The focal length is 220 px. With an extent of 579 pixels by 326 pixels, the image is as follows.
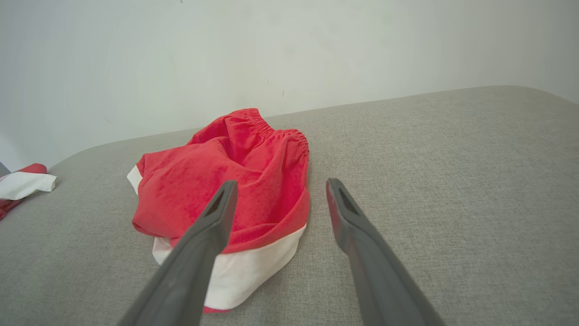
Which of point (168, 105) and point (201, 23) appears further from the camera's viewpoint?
point (168, 105)

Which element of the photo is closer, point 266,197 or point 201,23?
point 266,197

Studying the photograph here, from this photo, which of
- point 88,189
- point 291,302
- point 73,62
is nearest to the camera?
point 291,302

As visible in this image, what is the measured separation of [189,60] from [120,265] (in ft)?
1.850

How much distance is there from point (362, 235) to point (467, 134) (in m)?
0.271

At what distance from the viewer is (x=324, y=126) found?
34.8 cm

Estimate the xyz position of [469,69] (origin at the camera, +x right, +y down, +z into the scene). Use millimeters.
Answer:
(425, -265, 518)

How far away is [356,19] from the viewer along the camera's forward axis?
1.620 feet

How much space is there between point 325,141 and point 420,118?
0.141 m

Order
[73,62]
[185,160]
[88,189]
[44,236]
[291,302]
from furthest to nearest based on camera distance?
[73,62] → [88,189] → [44,236] → [185,160] → [291,302]

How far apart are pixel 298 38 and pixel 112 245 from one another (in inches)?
21.56

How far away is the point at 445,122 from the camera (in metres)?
0.294

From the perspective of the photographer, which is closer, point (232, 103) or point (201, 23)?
point (201, 23)

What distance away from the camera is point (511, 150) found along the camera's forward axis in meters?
0.227

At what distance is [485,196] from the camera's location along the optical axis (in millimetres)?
188

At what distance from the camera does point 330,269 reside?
6.54 inches

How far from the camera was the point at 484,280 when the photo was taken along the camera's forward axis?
5.57 inches

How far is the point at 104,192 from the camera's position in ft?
0.974

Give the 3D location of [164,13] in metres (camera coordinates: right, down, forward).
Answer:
(-0.313, -0.411, 0.531)

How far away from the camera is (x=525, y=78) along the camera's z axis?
0.510 meters

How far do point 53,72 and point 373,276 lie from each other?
1.022 m

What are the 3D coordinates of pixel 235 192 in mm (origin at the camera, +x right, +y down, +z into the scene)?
(-27, 6, 108)

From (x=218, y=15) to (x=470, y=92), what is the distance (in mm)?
562
